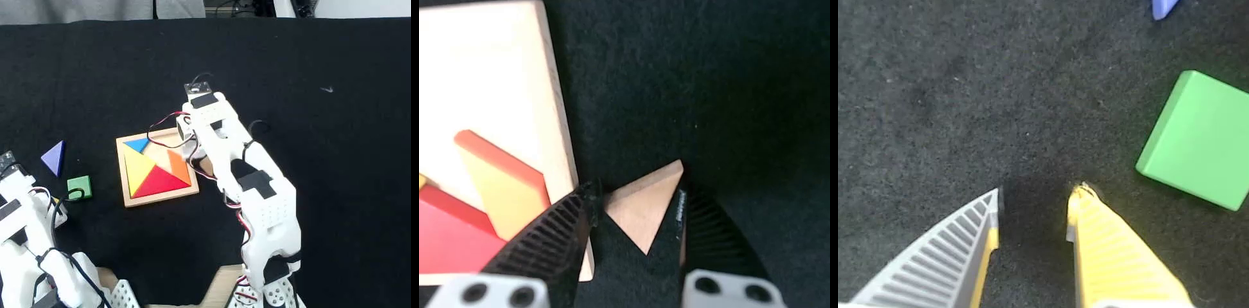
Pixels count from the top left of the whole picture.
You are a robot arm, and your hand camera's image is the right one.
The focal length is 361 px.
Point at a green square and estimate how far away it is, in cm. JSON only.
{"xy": [1211, 141], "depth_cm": 12.6}
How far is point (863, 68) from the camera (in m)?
0.136
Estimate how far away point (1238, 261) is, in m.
0.144
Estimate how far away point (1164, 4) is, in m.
0.121
